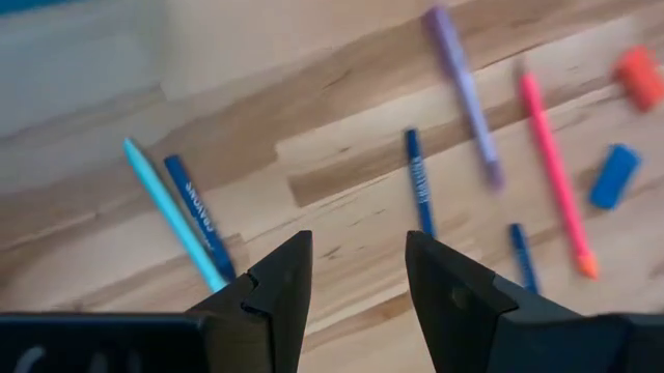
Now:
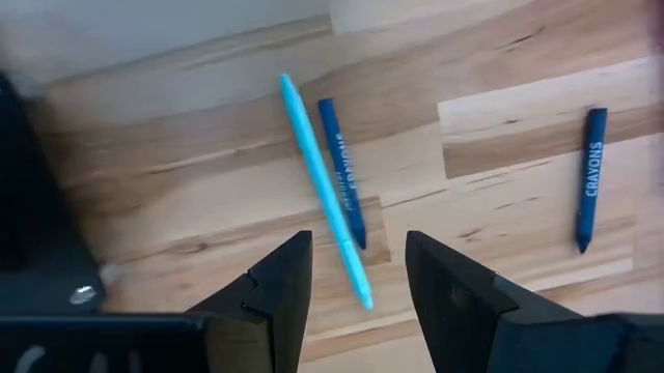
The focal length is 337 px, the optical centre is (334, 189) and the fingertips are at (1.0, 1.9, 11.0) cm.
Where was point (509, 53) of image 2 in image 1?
[326, 94]
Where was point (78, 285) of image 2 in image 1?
out of view
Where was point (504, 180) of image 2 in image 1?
[350, 200]
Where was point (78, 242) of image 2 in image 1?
out of view
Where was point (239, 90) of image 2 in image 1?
[87, 159]
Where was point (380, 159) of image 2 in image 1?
[233, 200]
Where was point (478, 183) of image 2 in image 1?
[327, 207]
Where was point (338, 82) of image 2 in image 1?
[181, 139]
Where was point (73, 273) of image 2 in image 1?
out of view
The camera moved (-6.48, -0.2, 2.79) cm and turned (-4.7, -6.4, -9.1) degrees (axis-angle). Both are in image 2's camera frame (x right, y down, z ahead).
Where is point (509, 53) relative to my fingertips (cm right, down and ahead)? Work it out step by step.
Match in image 1: (326, 94)
Lens distortion: small
Without the rotation = (326, 94) rotated by (4.7, 6.4, 9.1) degrees = (382, 66)
Shift in x = 382 - 509 = -127 px
Pixels from centre = 382 - 334 = 48 px
Depth = (focal length * move right - pixels from centre * move ahead) / shift = (337 * (-6.48) - 48 * 2.79) / (-127) = (-2183.76 - 133.92) / (-127) = -2317.68 / (-127) = 18.2 cm
Right of the camera ≈ 9.6 cm
Down from the camera ≈ -7.5 cm
From the fingertips = (right, down, depth) - fingertips = (9.6, -7.5, 18.2) - (1.0, 1.9, 11.0) = (8.6, -9.4, 7.2) cm
Between the fingers? no
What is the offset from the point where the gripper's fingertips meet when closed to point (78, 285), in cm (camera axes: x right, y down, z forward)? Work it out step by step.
Match in image 1: out of view, so can't triangulate
Depth by eye ≈ 18.2 cm
Right of the camera ≈ -14.0 cm
Down from the camera ≈ 5.3 cm
From the fingertips = (right, down, depth) - fingertips = (-14.0, 5.3, 18.2) - (1.0, 1.9, 11.0) = (-15.0, 3.4, 7.2) cm
Between the fingers? no
